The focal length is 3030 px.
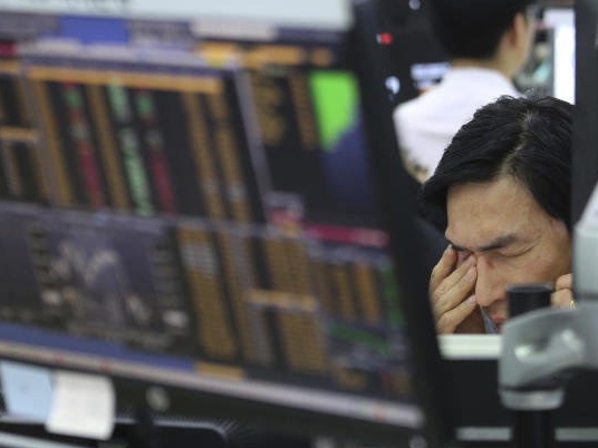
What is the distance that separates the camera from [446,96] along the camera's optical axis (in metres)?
6.39

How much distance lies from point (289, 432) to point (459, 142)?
1919mm

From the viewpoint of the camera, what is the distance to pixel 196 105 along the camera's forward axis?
6.56 ft

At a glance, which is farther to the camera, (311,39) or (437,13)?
(437,13)

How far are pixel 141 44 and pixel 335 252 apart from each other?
204 millimetres

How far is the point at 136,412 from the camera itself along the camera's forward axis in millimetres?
2507

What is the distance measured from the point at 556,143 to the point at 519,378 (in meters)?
1.74

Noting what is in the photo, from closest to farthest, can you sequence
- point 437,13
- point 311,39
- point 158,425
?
point 311,39 < point 158,425 < point 437,13

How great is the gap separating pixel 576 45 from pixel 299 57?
75 cm

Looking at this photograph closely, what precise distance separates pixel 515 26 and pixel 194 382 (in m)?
4.42

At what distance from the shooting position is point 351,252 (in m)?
1.94

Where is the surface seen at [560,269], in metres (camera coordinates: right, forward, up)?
(0.34, 3.92, -0.06)

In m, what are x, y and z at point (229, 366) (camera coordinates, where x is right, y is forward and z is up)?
(-0.05, 2.13, -0.10)

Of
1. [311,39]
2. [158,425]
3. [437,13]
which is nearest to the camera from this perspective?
[311,39]

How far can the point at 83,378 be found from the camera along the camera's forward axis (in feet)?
7.55

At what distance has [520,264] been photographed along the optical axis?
3.93 meters

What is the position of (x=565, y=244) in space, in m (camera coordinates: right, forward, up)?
(0.34, 3.90, -0.03)

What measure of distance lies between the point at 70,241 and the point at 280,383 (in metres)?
0.21

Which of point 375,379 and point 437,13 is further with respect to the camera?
point 437,13

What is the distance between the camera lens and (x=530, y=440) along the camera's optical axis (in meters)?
2.24

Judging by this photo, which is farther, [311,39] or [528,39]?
[528,39]

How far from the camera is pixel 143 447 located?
103 inches

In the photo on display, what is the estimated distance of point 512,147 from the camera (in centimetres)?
391
